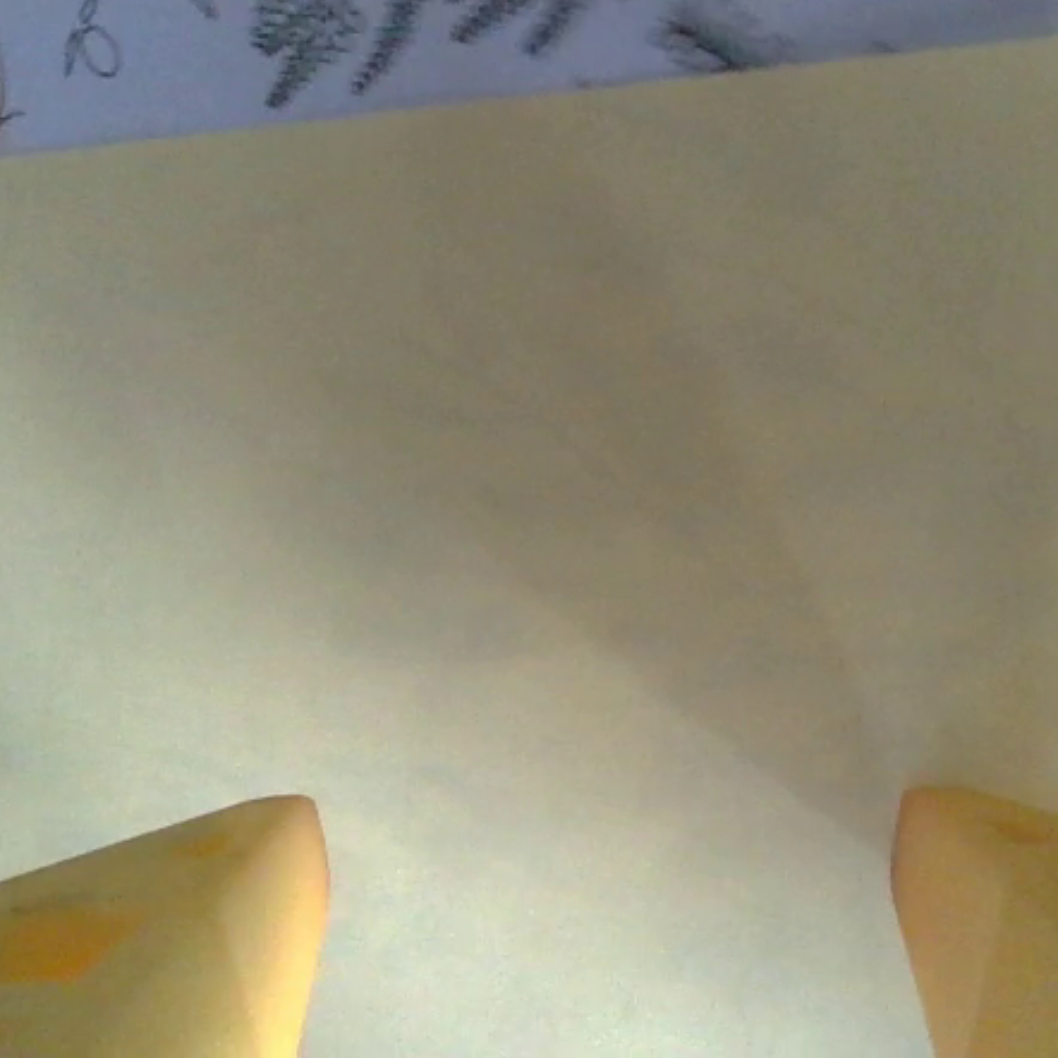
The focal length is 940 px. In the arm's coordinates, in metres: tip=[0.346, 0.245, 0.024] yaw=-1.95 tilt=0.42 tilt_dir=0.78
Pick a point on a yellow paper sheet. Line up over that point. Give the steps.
Yellow paper sheet: pixel (570, 484)
Going straight down, the gripper lands at: (649, 779)
Gap right in the image: about -0.008 m
Gap up in the image: about 0.033 m
Image right, in the arm's axes = (cos(yaw), sin(yaw)) = (cos(-1.95), sin(-1.95)) = (-0.370, -0.929)
Image up, in the arm's axes = (-sin(yaw), cos(yaw)) = (0.929, -0.370)
Move = gap right * image right + gap up * image up = -0.008 * (-0.370, -0.929) + 0.033 * (0.929, -0.370) = (0.034, -0.005) m
Target = tip + move = (0.346, 0.245) + (0.034, -0.005) = (0.380, 0.240) m
Distance to move = sqrt(0.034^2 + (-0.005)^2) = 0.034 m
Lined up before moving (within 0.02 m)? 0.034 >= 0.02, so no
